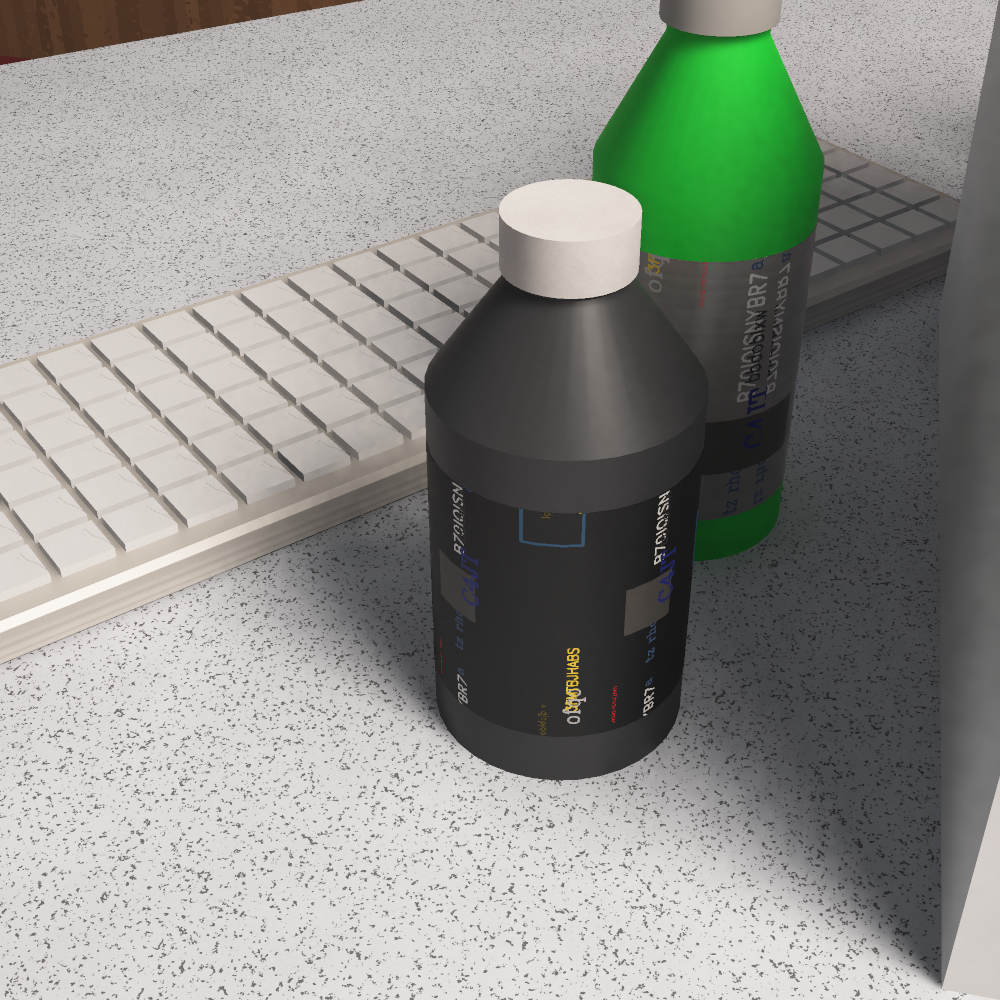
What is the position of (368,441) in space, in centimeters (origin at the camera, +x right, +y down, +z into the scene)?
(-4.0, -1.8, 46.2)

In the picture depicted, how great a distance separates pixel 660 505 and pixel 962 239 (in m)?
0.228

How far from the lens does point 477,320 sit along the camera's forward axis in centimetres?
32.9

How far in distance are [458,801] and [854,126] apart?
45.0cm

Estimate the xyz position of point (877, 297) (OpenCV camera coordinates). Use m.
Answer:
(0.140, -0.075, 0.562)

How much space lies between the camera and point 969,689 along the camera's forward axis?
1.124 feet

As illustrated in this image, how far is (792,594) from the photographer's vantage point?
0.430m

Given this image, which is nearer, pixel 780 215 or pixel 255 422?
pixel 780 215

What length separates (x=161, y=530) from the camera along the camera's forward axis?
0.427m

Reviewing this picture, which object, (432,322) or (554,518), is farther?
(432,322)

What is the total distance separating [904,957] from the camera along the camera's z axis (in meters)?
0.330

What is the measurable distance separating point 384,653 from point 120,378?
0.152 meters

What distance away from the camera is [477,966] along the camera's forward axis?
0.329 metres

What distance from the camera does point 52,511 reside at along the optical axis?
1.425 ft

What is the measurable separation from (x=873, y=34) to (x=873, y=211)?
0.836 ft

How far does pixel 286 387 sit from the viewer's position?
48.8 centimetres

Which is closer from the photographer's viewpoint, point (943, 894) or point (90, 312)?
point (943, 894)
